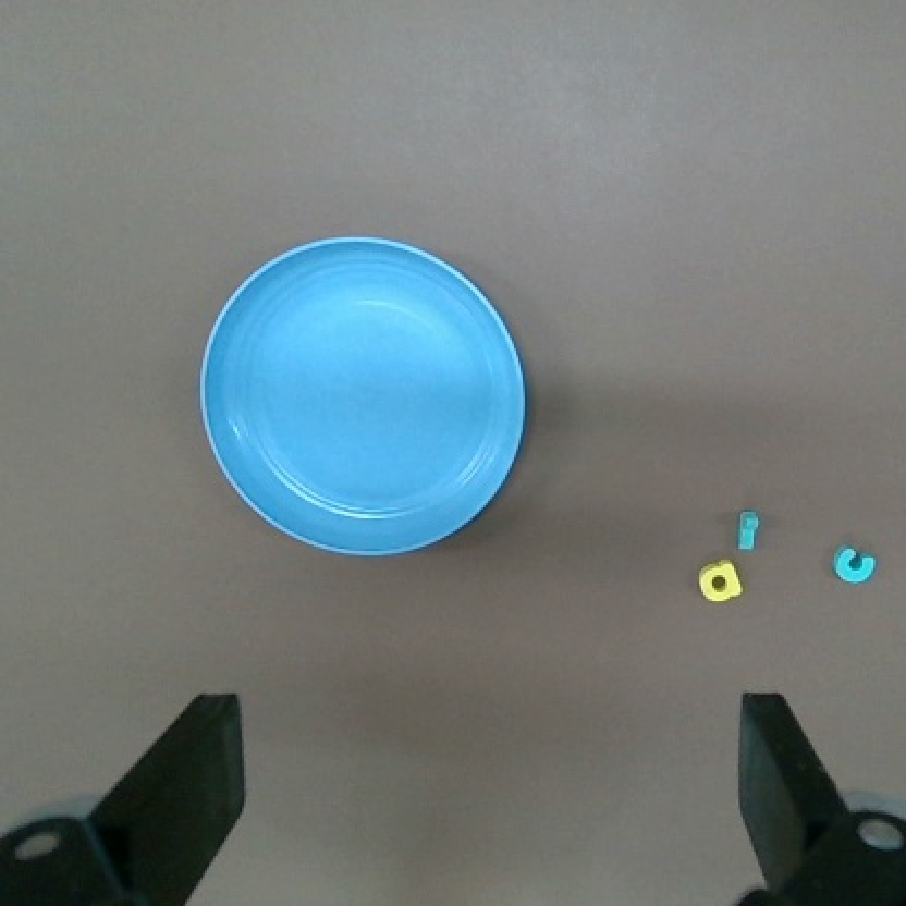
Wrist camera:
Q: The blue plate — how wide is it in reality? Reply in plain English.
A: Best guess: 198 mm.
Q: The blue plate is how far from the camera? Reply in plain English.
A: Roughly 535 mm from the viewpoint.
